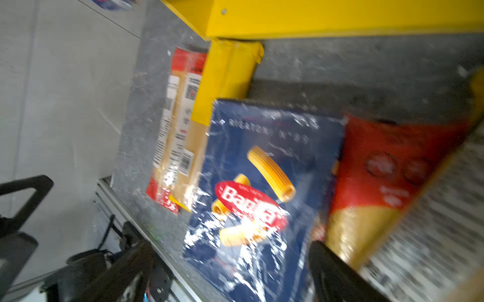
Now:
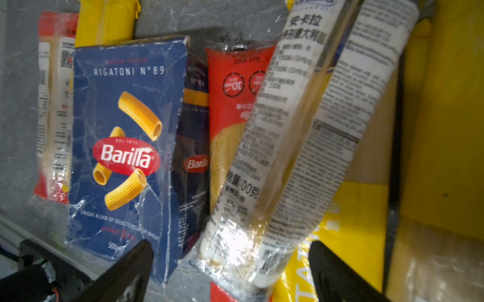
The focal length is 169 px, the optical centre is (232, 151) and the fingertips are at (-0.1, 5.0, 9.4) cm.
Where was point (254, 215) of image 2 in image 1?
out of view
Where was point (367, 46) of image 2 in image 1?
out of view
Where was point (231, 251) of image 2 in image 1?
out of view
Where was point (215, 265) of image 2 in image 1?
out of view
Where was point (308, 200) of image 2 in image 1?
out of view
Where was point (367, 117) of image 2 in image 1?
out of view
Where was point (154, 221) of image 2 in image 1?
[271, 277]
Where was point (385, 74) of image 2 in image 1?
out of view
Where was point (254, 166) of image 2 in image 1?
[419, 280]
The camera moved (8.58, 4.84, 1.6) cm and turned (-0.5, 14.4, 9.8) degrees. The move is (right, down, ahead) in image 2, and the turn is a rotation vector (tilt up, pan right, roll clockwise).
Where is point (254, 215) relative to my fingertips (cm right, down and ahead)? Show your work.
In image 1: out of view, so can't triangulate
Estimated depth ≈ 13.2 cm
Right of the camera ≈ 1.8 cm
Down from the camera ≈ 4.7 cm
From the fingertips = (right, down, depth) - fingertips = (1.8, 4.7, 13.2) - (-0.1, 5.0, 9.4) = (1.9, -0.3, 3.8) cm
Would closing now pinch that exact spot? no
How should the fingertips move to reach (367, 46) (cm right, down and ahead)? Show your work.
In image 1: out of view, so can't triangulate
Estimated depth ≈ 11.6 cm
Right of the camera ≈ 9.3 cm
Down from the camera ≈ -6.7 cm
From the fingertips = (right, down, depth) - fingertips = (9.3, -6.7, 11.6) - (-0.1, 5.0, 9.4) = (9.4, -11.7, 2.2) cm
Would closing now pinch that exact spot? no
